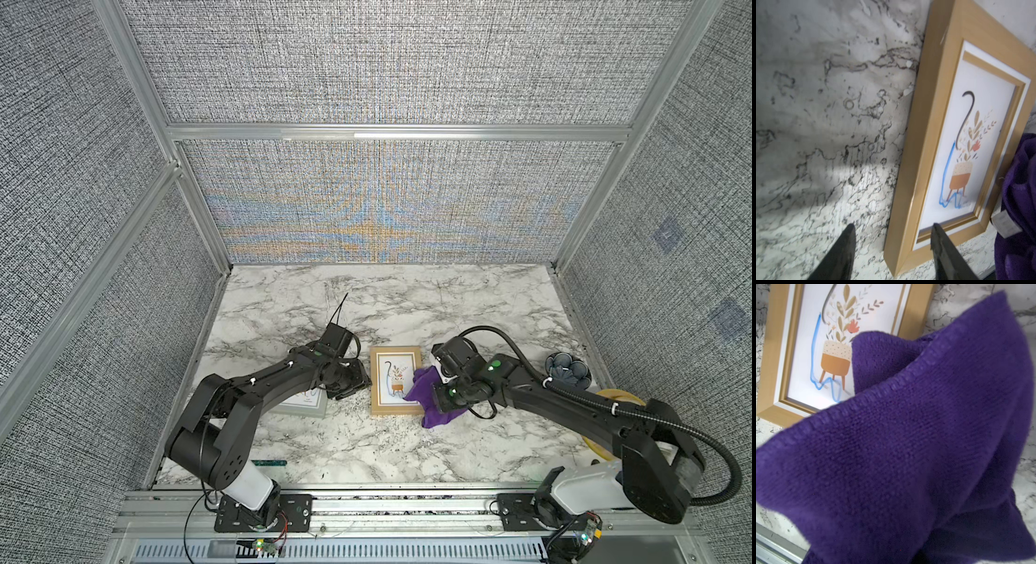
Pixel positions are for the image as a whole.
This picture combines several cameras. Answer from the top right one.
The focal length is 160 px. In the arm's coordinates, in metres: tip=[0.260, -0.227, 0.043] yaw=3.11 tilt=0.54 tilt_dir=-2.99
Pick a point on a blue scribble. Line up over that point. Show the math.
Blue scribble: at (944, 176)
Going straight down, the gripper lands at: (867, 197)
Error right in the image: about 0.068 m
Error up in the image: about 0.003 m
Image right, in the arm's axes = (cos(yaw), sin(yaw)) = (cos(3.11), sin(3.11)) = (-1.000, 0.032)
Image up, in the arm's axes = (-sin(yaw), cos(yaw)) = (-0.032, -1.000)
Move = error right * image right + error up * image up = 0.068 * (-1.000, 0.032) + 0.003 * (-0.032, -1.000) = (-0.068, -0.001) m
Target = tip + move = (0.260, -0.227) + (-0.068, -0.001) = (0.192, -0.228) m
Distance to move = sqrt((-0.068)^2 + (-0.001)^2) = 0.068 m
Lined up to begin with (within 0.02 m)? 0.068 >= 0.02, so no
